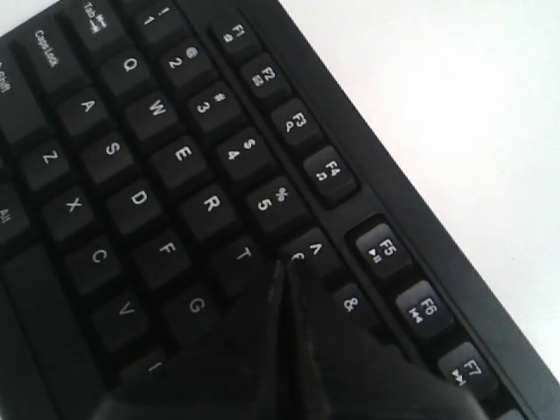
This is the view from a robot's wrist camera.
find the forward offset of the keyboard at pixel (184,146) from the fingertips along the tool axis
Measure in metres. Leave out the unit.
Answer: 0.033
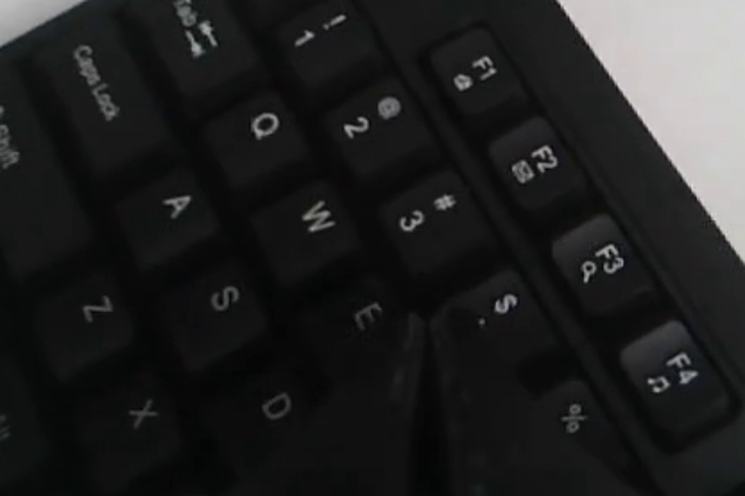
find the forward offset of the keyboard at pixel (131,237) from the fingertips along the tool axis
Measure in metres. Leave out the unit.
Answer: 0.032
